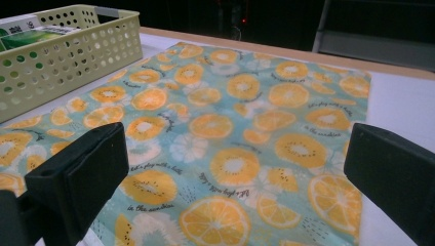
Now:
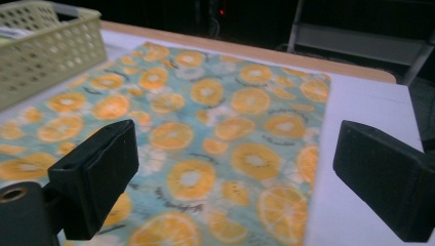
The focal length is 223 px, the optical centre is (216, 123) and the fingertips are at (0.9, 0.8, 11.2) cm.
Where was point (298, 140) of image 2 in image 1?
[343, 131]
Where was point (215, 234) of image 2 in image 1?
[265, 218]
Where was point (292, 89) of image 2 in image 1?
[331, 85]
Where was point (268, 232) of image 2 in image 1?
[322, 218]
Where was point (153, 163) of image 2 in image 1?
[195, 150]
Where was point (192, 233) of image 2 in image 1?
[240, 216]
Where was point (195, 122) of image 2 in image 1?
[233, 114]
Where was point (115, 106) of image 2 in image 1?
[153, 98]
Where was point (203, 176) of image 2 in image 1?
[247, 164]
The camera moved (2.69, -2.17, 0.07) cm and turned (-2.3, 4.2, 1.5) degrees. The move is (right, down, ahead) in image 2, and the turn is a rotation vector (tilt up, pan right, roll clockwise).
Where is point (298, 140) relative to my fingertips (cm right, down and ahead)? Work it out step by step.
In image 1: (343, 131)
Lens distortion: small
Corrected for the turn = (343, 131) rotated by (2.3, -4.2, -1.5) degrees = (322, 119)
Parallax in x = 322 - 298 = 24 px
Pixels from centre = 322 - 216 = 106 px
Depth = (focal length * move right - pixels from centre * move ahead) / parallax = (223 * 2.69 - 106 * 0.07) / 24 = (599.87 - 7.42) / 24 = 592.45 / 24 = 24.7 cm
Right of the camera = (x - centre x) * depth / focal length = (298 - 216) * 24.7 / 223 = 9.1 cm
Down from the camera = (y - centre y) * depth / focal length = (140 - 123) * 24.7 / 223 = 1.9 cm
Offset = (right, down, depth) - fingertips = (9.1, 1.9, 24.7) - (0.9, 0.8, 11.2) = (8.2, 1.1, 13.5) cm
Would closing now pinch that exact spot? no
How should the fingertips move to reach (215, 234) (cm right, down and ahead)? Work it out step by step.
In image 1: (265, 218)
Lens distortion: small
Corrected for the turn = (265, 218) rotated by (2.3, -4.2, -1.5) degrees = (250, 205)
Parallax in x = 250 - 215 = 35 px
Pixels from centre = 250 - 216 = 34 px
Depth = (focal length * move right - pixels from centre * move ahead) / parallax = (223 * 2.69 - 34 * 0.07) / 35 = (599.87 - 2.38) / 35 = 597.49 / 35 = 17.1 cm
Right of the camera = (x - centre x) * depth / focal length = (215 - 216) * 17.1 / 223 = -0.1 cm
Down from the camera = (y - centre y) * depth / focal length = (234 - 123) * 17.1 / 223 = 8.5 cm
Offset = (right, down, depth) - fingertips = (-0.1, 8.5, 17.1) - (0.9, 0.8, 11.2) = (-1.0, 7.7, 5.9) cm
Would closing now pinch that exact spot? no
